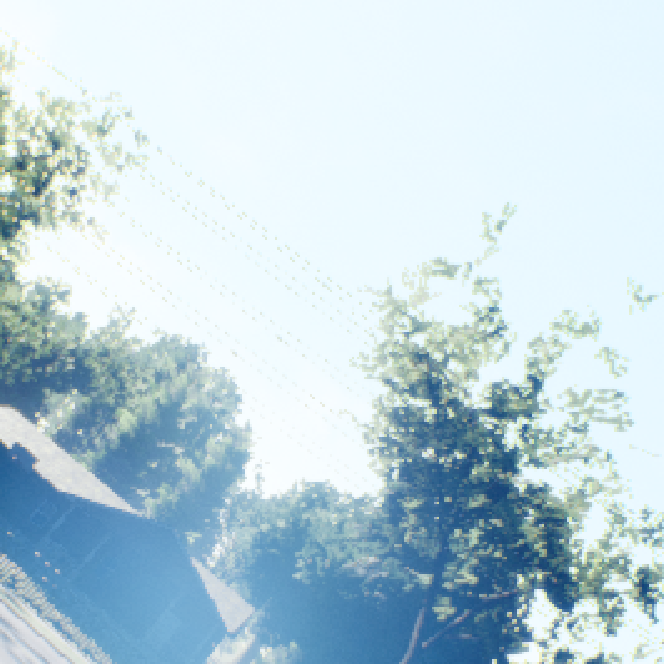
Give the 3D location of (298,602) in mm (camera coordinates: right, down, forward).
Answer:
(-2413, 19615, 55029)

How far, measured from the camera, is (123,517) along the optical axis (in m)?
40.3

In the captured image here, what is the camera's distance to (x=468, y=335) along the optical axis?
33.9m

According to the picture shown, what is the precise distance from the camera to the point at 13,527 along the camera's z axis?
44.0 meters

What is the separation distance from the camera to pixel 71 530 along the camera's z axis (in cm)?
4444

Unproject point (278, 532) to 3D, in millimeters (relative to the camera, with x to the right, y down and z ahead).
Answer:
(-4027, 15052, 57399)

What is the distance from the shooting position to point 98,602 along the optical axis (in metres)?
41.4

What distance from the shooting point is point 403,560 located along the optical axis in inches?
2176

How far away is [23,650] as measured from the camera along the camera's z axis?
20.0 meters

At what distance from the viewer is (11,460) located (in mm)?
45728

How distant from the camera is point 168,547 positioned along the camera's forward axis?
3990 cm
